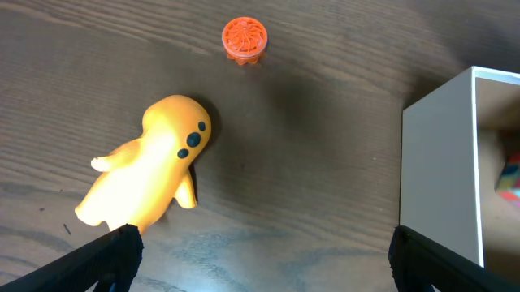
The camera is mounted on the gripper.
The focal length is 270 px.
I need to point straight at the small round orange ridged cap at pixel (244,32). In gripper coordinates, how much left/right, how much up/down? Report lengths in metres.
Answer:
To line the gripper up with the small round orange ridged cap at pixel (244,32) in its own frame, it should move 0.019 metres to the left and 0.057 metres up.
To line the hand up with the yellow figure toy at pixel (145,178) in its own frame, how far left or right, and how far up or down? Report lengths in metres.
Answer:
To line the gripper up with the yellow figure toy at pixel (145,178) in its own frame, it should move 0.096 metres to the left and 0.048 metres down.
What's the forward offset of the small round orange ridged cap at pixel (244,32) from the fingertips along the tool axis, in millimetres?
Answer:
About 254 millimetres along the axis.
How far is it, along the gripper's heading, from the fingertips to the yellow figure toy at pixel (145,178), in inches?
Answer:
The yellow figure toy at pixel (145,178) is 4.4 inches ahead.
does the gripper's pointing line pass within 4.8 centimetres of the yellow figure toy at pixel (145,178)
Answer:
no
